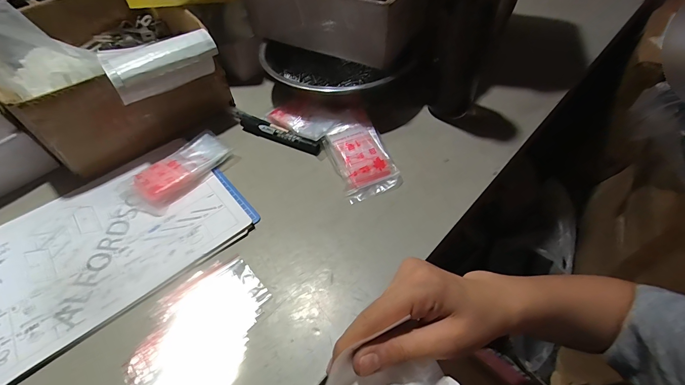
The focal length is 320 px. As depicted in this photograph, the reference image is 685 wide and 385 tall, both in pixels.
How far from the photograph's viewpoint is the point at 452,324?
0.218m

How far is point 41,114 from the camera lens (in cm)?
36.9

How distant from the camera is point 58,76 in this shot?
15.94 inches

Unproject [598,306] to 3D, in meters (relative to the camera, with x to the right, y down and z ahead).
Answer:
(0.247, 0.111, 0.311)

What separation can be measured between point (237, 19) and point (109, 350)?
535mm

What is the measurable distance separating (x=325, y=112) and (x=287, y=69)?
14.0 centimetres

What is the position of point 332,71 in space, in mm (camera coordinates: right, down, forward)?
(-17, -199, 529)

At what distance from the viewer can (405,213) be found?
15.35 inches

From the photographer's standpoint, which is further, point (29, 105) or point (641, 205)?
point (641, 205)

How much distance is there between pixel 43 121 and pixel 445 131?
51.0 cm

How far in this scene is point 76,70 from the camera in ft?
1.351

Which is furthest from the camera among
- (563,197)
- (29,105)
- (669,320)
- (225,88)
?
(563,197)

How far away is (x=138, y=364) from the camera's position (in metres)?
0.280

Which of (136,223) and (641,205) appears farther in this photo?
(641,205)

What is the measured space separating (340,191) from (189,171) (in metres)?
0.198

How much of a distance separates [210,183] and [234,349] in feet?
0.712

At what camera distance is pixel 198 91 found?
1.638 ft

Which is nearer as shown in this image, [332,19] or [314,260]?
[314,260]

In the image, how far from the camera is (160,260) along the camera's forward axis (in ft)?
1.169

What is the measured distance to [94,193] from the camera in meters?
0.420

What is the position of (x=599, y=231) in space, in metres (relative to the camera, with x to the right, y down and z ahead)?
(0.509, 0.078, 0.636)

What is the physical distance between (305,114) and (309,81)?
10.2 centimetres

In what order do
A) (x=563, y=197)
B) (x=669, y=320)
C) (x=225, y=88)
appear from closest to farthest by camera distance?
(x=669, y=320)
(x=225, y=88)
(x=563, y=197)
